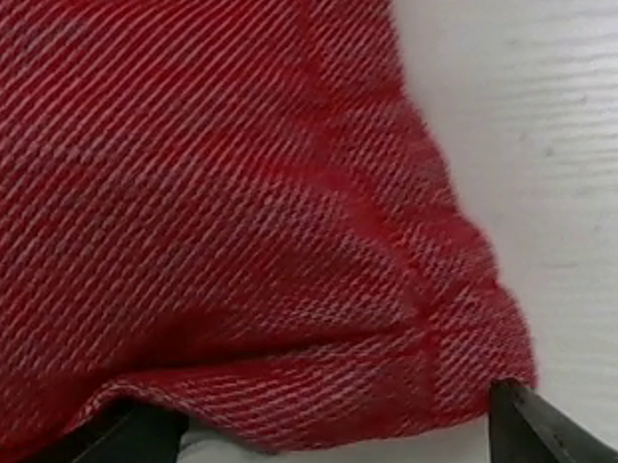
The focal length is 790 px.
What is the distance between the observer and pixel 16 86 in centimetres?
10.9

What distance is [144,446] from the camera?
12.4 cm

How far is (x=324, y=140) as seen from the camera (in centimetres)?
13.7

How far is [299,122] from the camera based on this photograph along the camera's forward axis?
0.13 m

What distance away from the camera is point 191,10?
4.99 inches

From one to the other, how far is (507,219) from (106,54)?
0.352 feet

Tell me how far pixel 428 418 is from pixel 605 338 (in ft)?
0.20

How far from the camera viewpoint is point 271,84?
13.1 cm

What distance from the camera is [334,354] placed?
0.13 m

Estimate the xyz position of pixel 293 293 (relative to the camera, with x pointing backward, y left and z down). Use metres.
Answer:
(-0.125, 0.002, 0.010)

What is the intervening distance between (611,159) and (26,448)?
0.451 feet

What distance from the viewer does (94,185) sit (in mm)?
111

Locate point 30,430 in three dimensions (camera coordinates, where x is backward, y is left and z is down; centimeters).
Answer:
(-12.3, 4.3, 3.1)

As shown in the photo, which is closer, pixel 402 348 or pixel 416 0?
pixel 402 348

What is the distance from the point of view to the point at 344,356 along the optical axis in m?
0.13

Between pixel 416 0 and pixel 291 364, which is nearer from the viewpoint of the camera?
pixel 291 364

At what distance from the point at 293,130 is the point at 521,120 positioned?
0.08 m

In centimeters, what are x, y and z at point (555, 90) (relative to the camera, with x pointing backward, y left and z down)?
(-18.7, -5.9, -3.4)

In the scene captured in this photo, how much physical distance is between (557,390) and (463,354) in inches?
2.15

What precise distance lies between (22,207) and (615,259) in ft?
0.42
